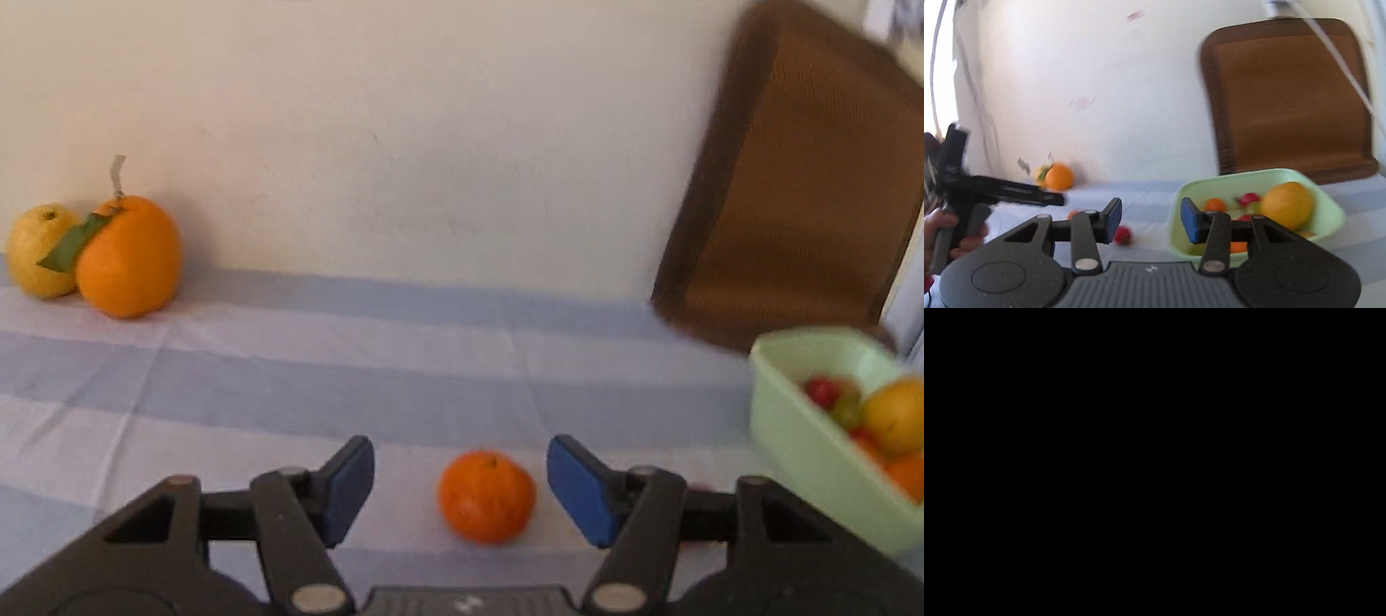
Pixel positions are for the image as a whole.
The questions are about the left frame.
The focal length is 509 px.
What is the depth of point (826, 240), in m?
0.420
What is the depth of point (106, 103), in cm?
27.8
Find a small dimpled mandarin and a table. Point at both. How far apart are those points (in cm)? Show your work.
Small dimpled mandarin: pixel (487, 496), depth ≈ 18.1 cm
Table: pixel (292, 379), depth ≈ 26.4 cm
Gap in the image plane ≈ 10.8 cm
Depth gap = 26.4 - 18.1 = 8.3 cm
Total distance = √(gap in the image plane² + depth gap²) = √(10.8² + 8.3²) = 13.6 cm
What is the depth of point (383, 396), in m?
0.266
